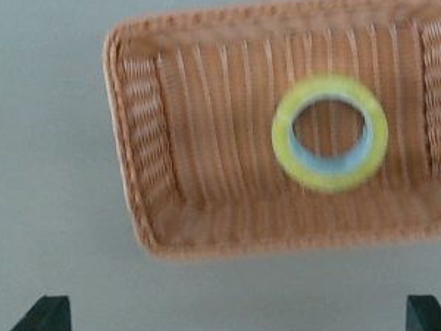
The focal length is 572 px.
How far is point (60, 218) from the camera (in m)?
0.63
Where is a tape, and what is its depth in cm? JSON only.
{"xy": [328, 183], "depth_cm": 56.1}
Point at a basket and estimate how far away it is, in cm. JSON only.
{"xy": [154, 161], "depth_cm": 58.1}
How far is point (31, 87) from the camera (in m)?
0.60
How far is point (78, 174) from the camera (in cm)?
61.9
